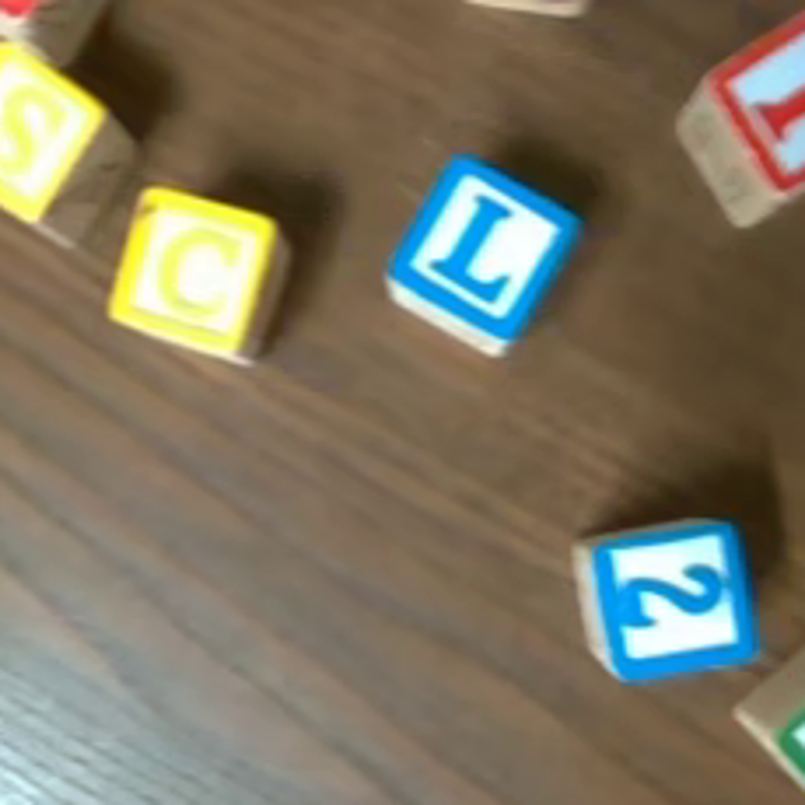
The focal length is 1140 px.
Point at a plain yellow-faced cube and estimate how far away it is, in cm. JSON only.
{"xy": [208, 257], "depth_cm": 24.5}
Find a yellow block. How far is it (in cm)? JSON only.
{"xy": [22, 124], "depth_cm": 24.9}
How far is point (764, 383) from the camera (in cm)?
26.0
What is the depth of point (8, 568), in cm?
28.9
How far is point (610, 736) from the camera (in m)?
0.271
